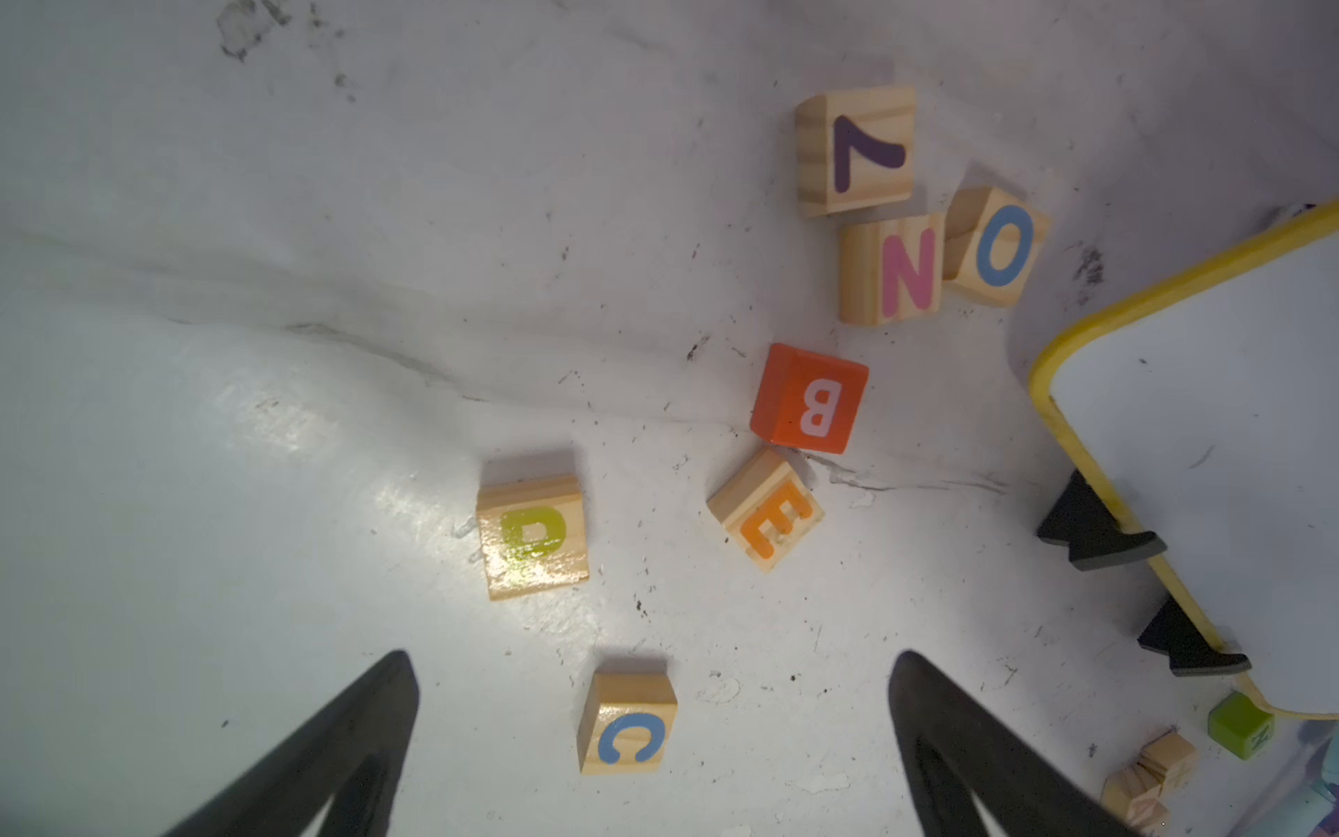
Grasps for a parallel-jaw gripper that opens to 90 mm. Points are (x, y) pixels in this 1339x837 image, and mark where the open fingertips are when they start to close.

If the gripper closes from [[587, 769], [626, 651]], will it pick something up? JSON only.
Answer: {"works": true}

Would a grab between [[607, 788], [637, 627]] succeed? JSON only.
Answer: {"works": true}

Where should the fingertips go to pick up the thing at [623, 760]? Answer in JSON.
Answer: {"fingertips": [[553, 713], [686, 711]]}

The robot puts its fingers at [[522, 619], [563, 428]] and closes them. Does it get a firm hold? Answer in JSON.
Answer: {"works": true}

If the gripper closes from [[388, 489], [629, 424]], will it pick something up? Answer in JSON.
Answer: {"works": false, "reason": "slips"}

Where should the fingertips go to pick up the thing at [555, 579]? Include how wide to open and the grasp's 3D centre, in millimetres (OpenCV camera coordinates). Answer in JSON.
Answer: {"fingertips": [[444, 543], [614, 514]], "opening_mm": 52, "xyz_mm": [-39, 34, 148]}

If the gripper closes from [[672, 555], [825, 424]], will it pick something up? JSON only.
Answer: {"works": false, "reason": "blocked"}

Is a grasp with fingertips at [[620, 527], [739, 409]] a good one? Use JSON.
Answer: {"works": false, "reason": "misses"}

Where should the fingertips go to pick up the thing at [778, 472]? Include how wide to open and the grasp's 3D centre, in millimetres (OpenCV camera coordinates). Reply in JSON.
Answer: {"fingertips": [[706, 453], [803, 552]], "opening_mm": 60, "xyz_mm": [36, 32, 171]}

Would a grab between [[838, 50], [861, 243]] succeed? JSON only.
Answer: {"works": false, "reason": "blocked"}

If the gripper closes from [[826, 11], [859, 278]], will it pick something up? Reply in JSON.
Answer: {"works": false, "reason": "blocked"}

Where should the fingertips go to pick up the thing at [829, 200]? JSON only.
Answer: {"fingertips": [[768, 166], [916, 147]]}

